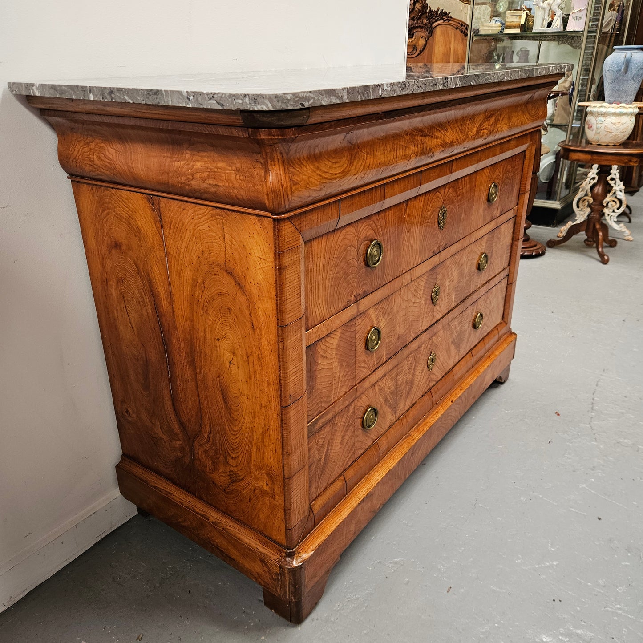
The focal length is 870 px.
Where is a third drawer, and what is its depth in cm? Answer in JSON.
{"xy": [397, 387], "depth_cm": 224.0}
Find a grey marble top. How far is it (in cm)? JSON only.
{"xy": [286, 83], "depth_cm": 172.7}
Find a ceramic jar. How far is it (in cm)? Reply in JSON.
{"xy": [609, 123], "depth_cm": 428.4}
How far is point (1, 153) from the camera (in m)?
1.848
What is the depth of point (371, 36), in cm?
286.4
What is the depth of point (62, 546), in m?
2.157
